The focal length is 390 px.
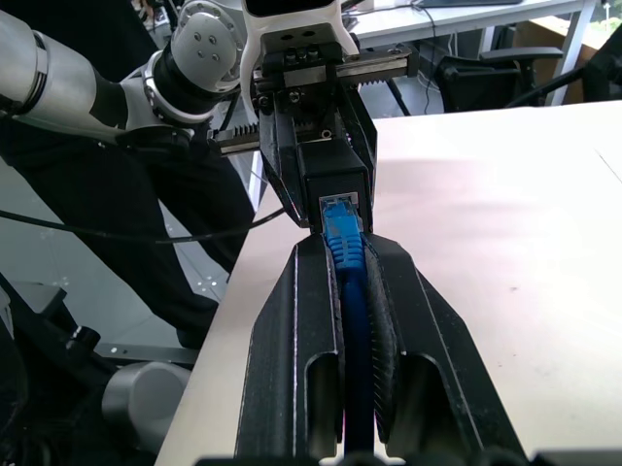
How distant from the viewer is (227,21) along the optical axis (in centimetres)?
25.5

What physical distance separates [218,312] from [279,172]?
0.234 m

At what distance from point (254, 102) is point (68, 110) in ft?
0.618

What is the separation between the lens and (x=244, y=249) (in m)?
0.390

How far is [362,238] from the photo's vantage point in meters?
0.092

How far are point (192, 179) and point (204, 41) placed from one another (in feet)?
1.933

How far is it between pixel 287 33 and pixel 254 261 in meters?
0.242

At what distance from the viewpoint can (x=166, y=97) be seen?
0.299 m

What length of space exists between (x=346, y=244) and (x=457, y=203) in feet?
1.122

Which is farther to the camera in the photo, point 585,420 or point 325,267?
point 585,420

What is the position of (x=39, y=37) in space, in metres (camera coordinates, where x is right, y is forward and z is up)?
(-0.191, 0.271, 0.139)

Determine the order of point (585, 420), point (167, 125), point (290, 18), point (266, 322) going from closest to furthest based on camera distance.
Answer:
point (266, 322), point (290, 18), point (585, 420), point (167, 125)

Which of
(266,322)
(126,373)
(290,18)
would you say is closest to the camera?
(266,322)

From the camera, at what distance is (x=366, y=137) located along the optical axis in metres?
0.146

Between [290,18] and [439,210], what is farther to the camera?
[439,210]

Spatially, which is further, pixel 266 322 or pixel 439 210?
pixel 439 210

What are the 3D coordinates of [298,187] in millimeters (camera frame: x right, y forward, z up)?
(-2, 128, 15)

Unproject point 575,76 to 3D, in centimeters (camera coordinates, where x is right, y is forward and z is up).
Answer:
(69.1, 97.3, 40.1)

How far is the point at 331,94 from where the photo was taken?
0.538ft

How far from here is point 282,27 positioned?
0.165 meters

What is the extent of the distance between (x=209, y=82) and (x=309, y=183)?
204mm

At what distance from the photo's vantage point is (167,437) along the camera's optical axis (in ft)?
0.850

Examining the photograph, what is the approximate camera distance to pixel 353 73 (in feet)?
0.535
